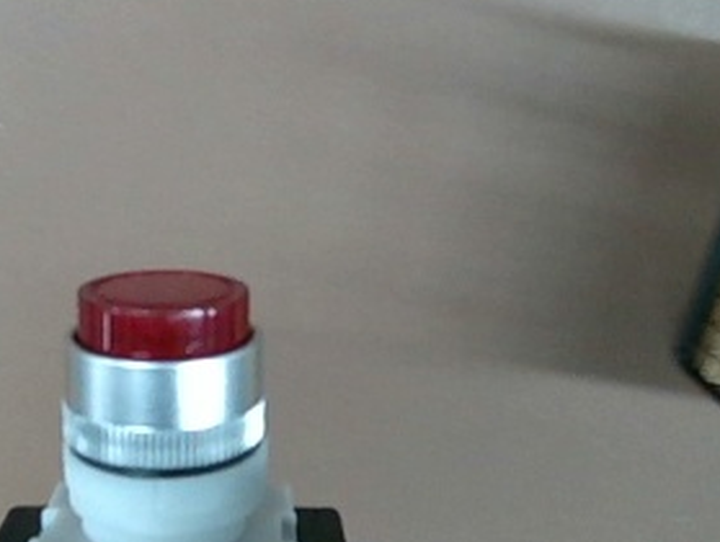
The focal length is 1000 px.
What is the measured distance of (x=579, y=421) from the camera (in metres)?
0.529

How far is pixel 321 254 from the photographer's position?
0.477 meters

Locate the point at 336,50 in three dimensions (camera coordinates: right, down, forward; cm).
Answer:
(-1.1, -9.9, 44.6)

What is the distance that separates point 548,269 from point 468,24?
126mm

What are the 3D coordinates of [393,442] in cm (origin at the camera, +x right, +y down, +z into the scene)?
(1.5, 8.6, 51.8)

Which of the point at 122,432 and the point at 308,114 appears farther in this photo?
the point at 308,114

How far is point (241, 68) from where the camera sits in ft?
1.448

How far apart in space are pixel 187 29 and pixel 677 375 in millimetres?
298

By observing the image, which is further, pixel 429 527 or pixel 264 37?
pixel 429 527

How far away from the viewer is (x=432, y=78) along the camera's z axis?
1.498 ft

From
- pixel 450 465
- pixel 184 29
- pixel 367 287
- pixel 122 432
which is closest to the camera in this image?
pixel 122 432

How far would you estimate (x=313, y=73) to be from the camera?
44.7 centimetres

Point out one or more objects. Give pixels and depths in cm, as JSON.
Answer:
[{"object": "red button", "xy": [158, 442], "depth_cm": 12.6}]

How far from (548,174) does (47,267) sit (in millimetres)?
239

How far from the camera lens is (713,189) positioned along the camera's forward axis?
496 millimetres

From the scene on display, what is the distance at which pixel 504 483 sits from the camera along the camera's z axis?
0.535 m

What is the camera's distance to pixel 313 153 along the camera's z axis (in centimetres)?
46.0

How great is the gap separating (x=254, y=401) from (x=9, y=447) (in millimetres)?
393
